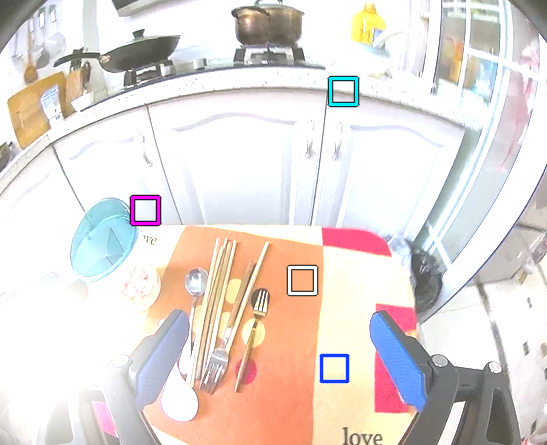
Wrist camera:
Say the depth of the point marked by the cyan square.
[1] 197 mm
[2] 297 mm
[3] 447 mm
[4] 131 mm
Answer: 3
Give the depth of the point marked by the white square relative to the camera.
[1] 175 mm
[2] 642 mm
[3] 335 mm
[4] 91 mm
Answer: 3
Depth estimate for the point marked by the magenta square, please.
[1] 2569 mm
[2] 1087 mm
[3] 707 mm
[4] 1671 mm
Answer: 3
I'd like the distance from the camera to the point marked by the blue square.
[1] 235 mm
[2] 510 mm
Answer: 1
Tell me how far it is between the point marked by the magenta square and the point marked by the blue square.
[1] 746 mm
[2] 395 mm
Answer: 1
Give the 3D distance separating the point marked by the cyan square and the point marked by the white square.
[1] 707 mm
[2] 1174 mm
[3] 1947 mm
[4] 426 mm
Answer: 4
